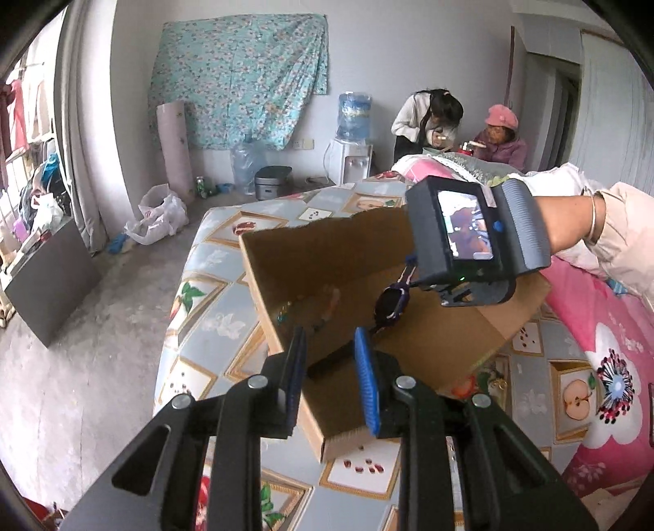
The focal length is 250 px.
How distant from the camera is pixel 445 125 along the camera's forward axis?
3.828 ft

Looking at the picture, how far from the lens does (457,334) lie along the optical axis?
0.289 m

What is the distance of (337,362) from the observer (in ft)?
0.858

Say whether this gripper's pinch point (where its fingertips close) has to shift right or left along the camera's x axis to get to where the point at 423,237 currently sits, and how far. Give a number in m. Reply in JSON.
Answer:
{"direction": "right", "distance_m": 0.071}

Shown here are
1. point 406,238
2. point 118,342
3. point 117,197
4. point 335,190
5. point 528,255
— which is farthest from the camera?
point 117,197

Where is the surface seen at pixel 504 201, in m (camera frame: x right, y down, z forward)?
(0.145, -0.059, 0.161)

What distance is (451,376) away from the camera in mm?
244

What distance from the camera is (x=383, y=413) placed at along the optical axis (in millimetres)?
67

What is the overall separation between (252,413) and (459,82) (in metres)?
2.468

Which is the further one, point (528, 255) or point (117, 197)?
point (117, 197)

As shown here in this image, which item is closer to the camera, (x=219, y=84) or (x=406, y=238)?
(x=406, y=238)

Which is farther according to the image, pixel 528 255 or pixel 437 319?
pixel 437 319

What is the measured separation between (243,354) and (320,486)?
163 mm

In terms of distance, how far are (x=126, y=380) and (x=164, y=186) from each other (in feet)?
4.127

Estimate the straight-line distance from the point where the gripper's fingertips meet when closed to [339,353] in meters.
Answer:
0.151

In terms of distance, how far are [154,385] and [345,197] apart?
0.839 metres

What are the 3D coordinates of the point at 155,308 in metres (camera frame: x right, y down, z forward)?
(-0.728, 0.145, 0.879)

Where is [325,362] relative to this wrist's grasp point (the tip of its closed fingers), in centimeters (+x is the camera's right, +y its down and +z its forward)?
(0.0, 6.1, 13.1)

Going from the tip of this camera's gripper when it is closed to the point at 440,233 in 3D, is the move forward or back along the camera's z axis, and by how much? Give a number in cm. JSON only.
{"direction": "forward", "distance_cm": 2.9}

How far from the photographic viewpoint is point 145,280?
99.3 centimetres

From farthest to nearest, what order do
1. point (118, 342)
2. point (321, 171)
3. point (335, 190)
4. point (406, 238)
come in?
point (321, 171)
point (118, 342)
point (335, 190)
point (406, 238)

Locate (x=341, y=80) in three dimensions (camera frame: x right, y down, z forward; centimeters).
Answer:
(11.5, -143.3, 144.9)

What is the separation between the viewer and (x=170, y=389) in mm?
215

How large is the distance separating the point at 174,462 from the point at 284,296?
278mm

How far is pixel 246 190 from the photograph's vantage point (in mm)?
1683

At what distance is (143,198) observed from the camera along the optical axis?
4.004ft

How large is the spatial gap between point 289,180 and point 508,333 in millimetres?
1557
